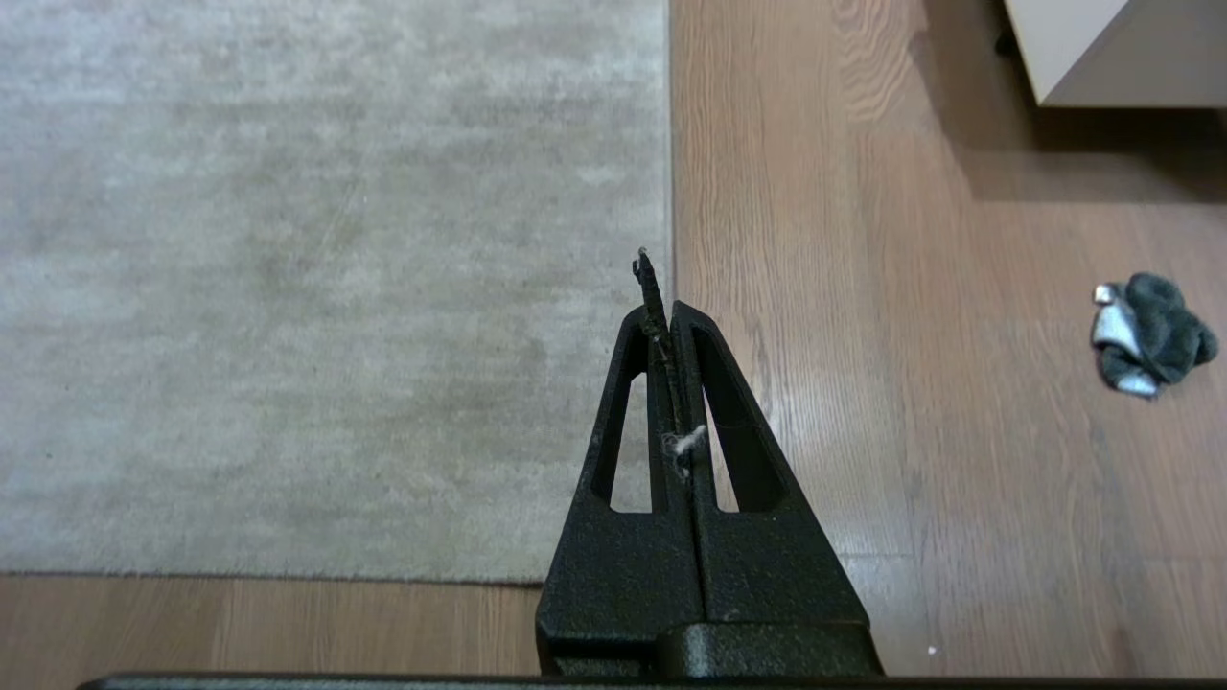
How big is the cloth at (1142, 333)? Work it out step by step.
Actual span ≈ 14.8 cm
Edges: (1109, 283), (1176, 383)
Apparent span = √((1176 − 1109)² + (383 − 283)²) = 120 px
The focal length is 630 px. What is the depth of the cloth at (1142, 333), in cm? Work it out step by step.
Distance = focal length × actual span / apparent span = 630 × 14.8 / 120 = 77.7 cm
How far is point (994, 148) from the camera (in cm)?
90.9
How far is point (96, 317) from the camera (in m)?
0.792
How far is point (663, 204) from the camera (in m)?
0.855
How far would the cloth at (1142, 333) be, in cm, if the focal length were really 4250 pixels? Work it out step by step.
Distance = focal length × actual span / apparent span = 4250 × 14.8 / 120 = 524.2 cm
